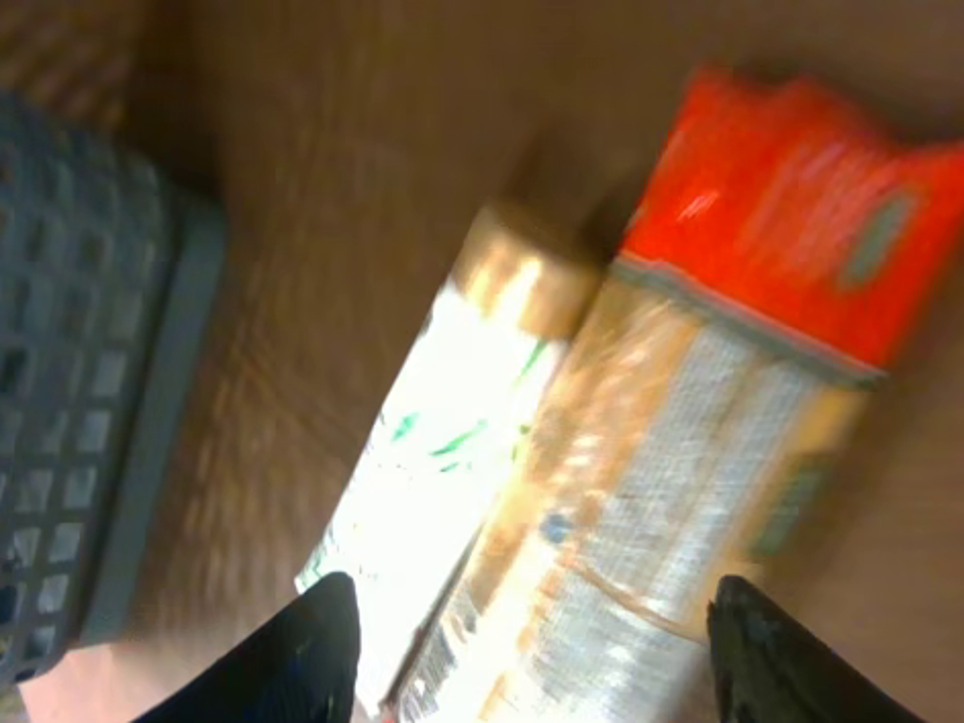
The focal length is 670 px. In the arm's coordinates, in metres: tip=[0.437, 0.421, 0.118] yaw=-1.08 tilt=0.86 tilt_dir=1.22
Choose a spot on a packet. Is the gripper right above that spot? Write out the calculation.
Packet: pixel (701, 470)
Where the gripper would land: (782, 548)
Error right in the image ≈ -0.012 m
Error up in the image ≈ 0.021 m
Image right, in the arm's axes = (cos(yaw), sin(yaw)) = (cos(-1.08), sin(-1.08)) = (0.471, -0.882)
Image up, in the arm's axes = (-sin(yaw), cos(yaw)) = (0.882, 0.471)
Move = error right · image right + error up · image up = -0.012 · (0.471, -0.882) + 0.021 · (0.882, 0.471) = (0.013, 0.020) m
Goal = tip + move = (0.437, 0.421) + (0.013, 0.020) = (0.450, 0.441) m
Distance to move = √(0.013² + 0.020²) = 0.024 m
Lined up (within 0.02 m)? 0.024 ≥ 0.02, so no
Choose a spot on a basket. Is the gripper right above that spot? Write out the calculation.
Basket: pixel (7, 368)
Where the gripper would land: (782, 548)
Error right in the image ≈ -0.366 m
Error up in the image ≈ 0.074 m
Image right, in the arm's axes = (cos(yaw), sin(yaw)) = (cos(-1.08), sin(-1.08)) = (0.471, -0.882)
Image up, in the arm's axes = (-sin(yaw), cos(yaw)) = (0.882, 0.471)
Move = error right · image right + error up · image up = -0.366 · (0.471, -0.882) + 0.074 · (0.882, 0.471) = (-0.107, 0.358) m
Goal = tip + move = (0.437, 0.421) + (-0.107, 0.358) = (0.330, 0.779) m
Distance to move = √((-0.107)² + 0.358²) = 0.374 m
Lined up (within 0.02 m)? 0.374 ≥ 0.02, so no
